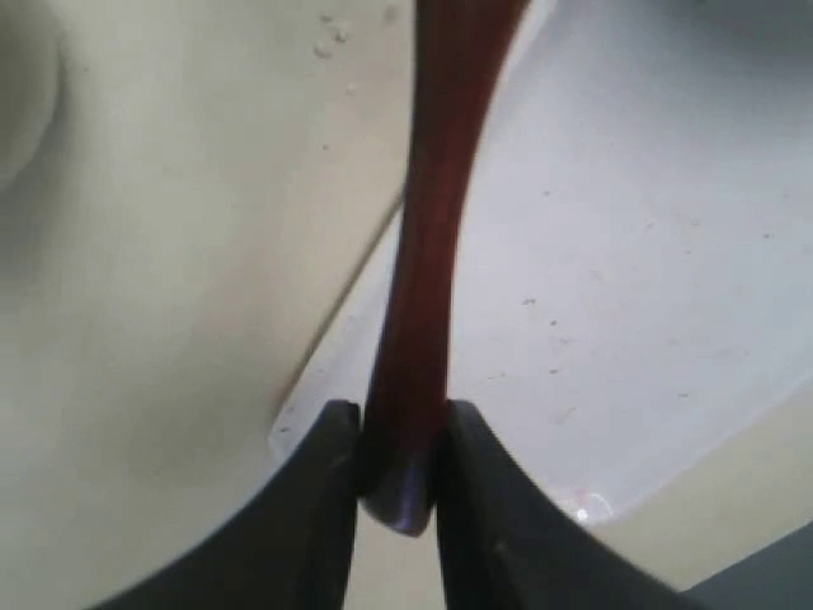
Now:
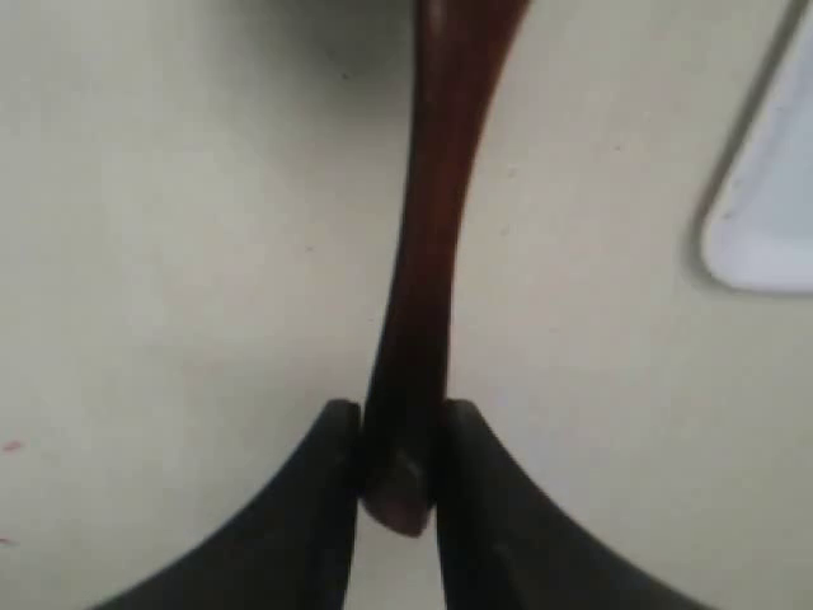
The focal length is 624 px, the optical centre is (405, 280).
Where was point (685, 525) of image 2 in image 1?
out of view
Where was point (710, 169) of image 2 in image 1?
[266, 391]
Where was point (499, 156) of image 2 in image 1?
[73, 346]
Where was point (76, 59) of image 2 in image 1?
out of view
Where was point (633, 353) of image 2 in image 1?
[213, 506]
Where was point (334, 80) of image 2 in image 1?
out of view
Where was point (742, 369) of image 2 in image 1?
hidden
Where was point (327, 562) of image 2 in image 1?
on the gripper
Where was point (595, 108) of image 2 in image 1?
[161, 331]
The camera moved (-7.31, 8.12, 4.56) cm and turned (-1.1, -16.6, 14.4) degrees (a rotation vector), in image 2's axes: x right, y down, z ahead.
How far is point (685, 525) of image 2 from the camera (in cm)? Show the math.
Match in image 1: out of view, so can't triangulate
Depth: about 38.4 cm
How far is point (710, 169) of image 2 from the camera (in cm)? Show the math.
Match in image 1: (266, 391)
Lens distortion: small
With the camera's turn undone = (266, 391) rotated by (1.1, 16.6, -14.4) degrees = (477, 385)
Shift in x = 477 - 710 = -233 px
Pixels from centre = 477 - 405 = 72 px
Depth = (focal length * move right - pixels from centre * move ahead) / shift = (624 * (-7.31) - 72 * 4.56) / (-233) = (-4561.44 - 328.32) / (-233) = -4889.76 / (-233) = 21.0 cm
